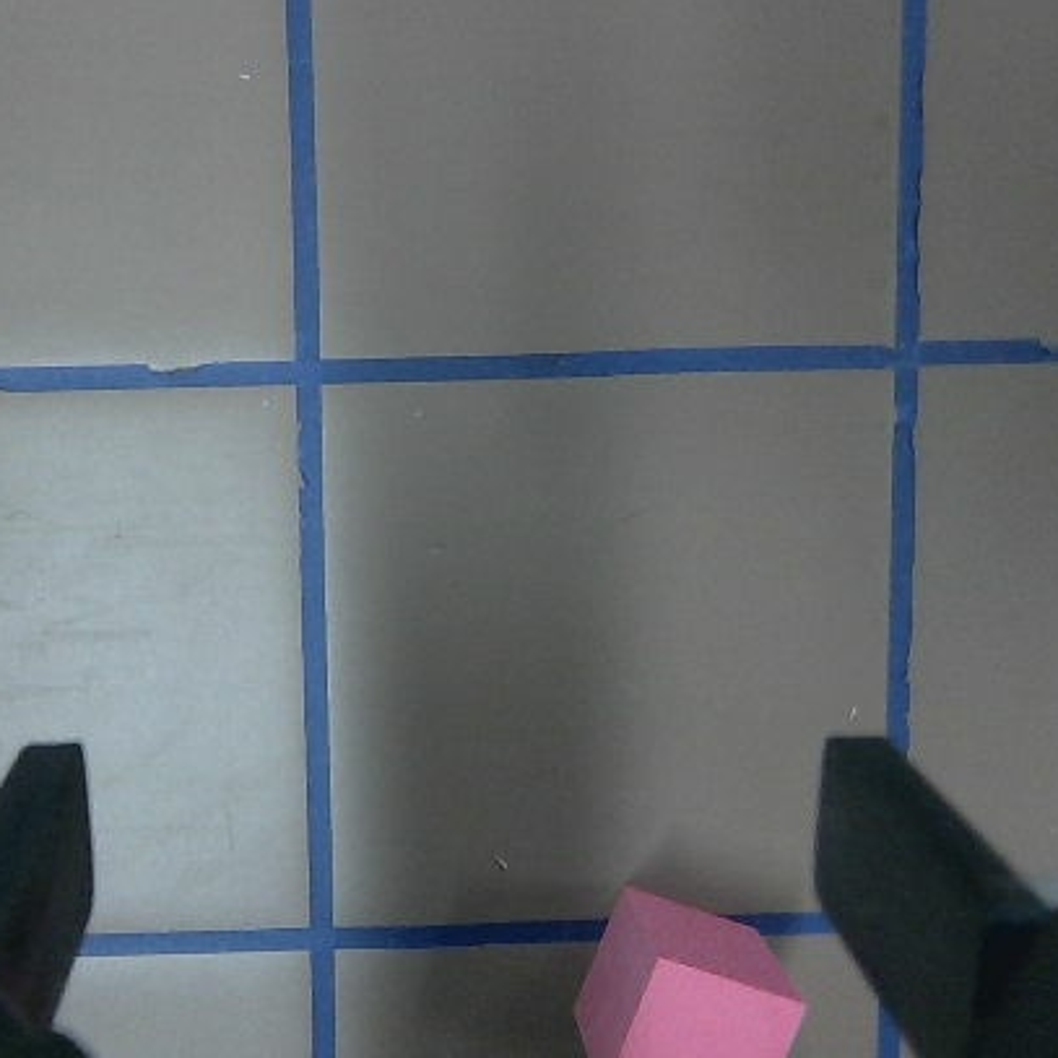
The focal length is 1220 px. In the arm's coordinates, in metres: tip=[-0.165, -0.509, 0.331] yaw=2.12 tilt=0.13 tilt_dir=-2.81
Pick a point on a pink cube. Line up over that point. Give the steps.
Pink cube: at (687, 1009)
Spot straight below the gripper: (390, 505)
Offset right in the picture ≈ 0.106 m
Offset up in the picture ≈ -0.182 m
Picture right, in the arm's axes = (cos(yaw), sin(yaw)) = (cos(2.12), sin(2.12)) = (-0.522, 0.853)
Picture up, in the arm's axes = (-sin(yaw), cos(yaw)) = (-0.853, -0.522)
Move = offset right × picture right + offset up × picture up = 0.106 × (-0.522, 0.853) + (-0.182) × (-0.853, -0.522) = (0.100, 0.185) m
Target = tip + move = (-0.165, -0.509) + (0.100, 0.185) = (-0.065, -0.324) m
Distance to move = √(0.100² + 0.185²) = 0.210 m
Lined up before moving (within 0.02 m)? 0.210 ≥ 0.02, so no
